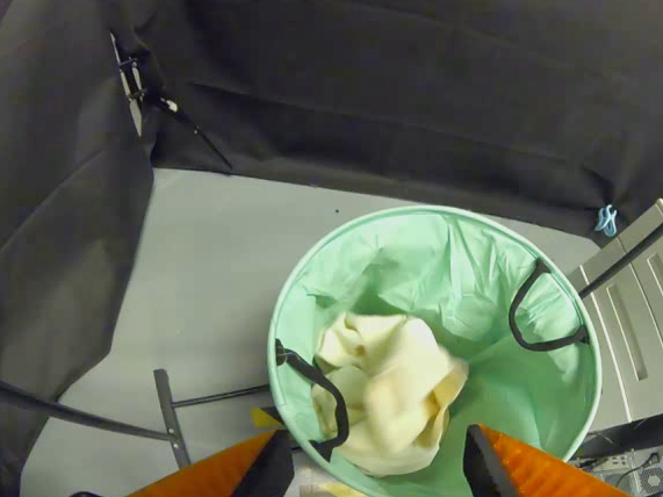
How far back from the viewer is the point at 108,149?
0.689 m

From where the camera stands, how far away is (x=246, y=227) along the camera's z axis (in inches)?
36.89

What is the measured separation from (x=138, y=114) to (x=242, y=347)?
0.695 metres

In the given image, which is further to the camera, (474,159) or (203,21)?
(474,159)

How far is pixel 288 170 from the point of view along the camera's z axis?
3.286 ft

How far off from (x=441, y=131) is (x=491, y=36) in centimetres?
31.3

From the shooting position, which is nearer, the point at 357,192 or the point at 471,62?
the point at 471,62

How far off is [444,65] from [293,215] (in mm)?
565

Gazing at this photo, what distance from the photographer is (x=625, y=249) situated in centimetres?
56.0

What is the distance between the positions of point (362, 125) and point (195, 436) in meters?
0.895

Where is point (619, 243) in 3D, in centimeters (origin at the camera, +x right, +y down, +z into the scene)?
(56.7, -2.6, 57.8)

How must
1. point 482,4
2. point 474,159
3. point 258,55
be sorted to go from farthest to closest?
point 474,159 > point 258,55 > point 482,4

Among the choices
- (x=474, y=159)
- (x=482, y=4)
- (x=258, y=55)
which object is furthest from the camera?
(x=474, y=159)

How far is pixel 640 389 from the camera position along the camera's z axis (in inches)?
17.48

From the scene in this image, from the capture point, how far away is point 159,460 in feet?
1.992

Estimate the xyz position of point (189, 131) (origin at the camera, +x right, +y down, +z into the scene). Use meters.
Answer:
(-0.376, -0.348, 0.882)

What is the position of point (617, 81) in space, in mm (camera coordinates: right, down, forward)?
(636, -469, 589)

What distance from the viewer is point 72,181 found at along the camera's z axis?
0.599 metres

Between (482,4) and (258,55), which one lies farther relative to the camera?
(258,55)

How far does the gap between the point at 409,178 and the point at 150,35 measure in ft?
2.679

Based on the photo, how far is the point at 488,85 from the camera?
71.8cm

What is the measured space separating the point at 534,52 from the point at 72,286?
3.673 ft

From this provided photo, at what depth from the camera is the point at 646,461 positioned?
41.4 cm
